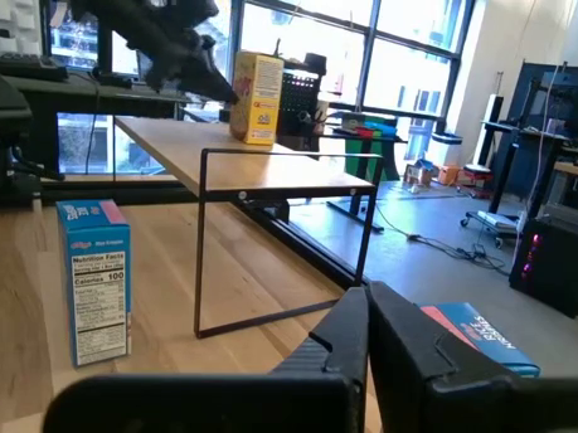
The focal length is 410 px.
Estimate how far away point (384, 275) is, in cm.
270.9
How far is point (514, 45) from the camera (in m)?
4.775
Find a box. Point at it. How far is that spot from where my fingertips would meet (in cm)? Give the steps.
Where the fingertips would meet: pixel (369, 294), depth ~ 10.9 cm
Box: pixel (93, 227), depth ~ 30.2 cm
Forward = object depth - fingertip depth = 30.2 - 10.9 = 19.3 cm
Right of the fingertips ~ -18.6 cm
Down from the fingertips ~ -1.7 cm
Total distance = sqrt(forward**2 + right**2 + down**2) = sqrt(19.3**2 + (-18.6)**2 + (-1.7)**2) = 26.9 cm
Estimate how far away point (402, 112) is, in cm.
477.6
